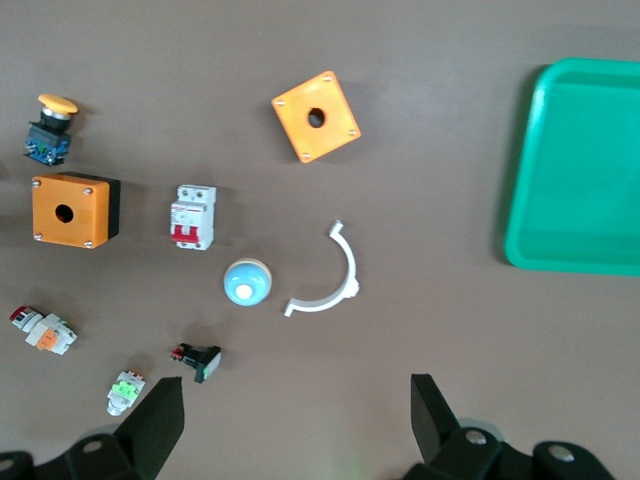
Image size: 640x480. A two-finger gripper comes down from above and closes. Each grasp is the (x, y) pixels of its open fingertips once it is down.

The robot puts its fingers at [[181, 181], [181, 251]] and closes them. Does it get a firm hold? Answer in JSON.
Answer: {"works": true}

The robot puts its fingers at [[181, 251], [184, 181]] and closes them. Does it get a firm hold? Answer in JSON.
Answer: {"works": true}

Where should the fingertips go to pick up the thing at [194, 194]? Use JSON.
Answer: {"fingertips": [[170, 215], [216, 220]]}

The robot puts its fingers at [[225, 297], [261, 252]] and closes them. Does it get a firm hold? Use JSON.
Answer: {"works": true}

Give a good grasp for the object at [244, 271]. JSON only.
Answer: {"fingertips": [[221, 267], [276, 291]]}

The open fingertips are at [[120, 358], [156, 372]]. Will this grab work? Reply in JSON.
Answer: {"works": false, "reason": "misses"}

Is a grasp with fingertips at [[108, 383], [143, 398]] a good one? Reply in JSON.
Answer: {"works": true}

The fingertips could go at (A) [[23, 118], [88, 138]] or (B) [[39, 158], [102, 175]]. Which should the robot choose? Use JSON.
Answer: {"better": "A", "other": "finger_hits_object"}

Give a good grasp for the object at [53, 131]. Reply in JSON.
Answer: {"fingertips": [[31, 114], [83, 146]]}

